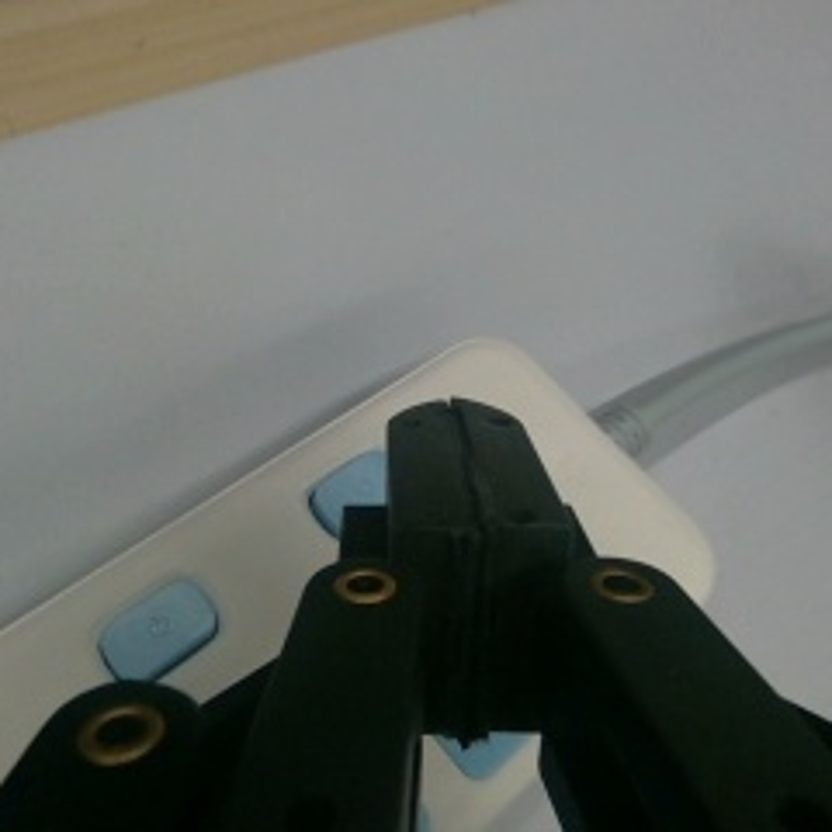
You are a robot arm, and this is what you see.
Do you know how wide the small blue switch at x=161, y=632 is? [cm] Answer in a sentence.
To fit around the small blue switch at x=161, y=632, the fingers should spread 1.2 cm.
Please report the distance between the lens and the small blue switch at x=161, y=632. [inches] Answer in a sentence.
The estimated depth of the small blue switch at x=161, y=632 from the camera is 4.8 in.
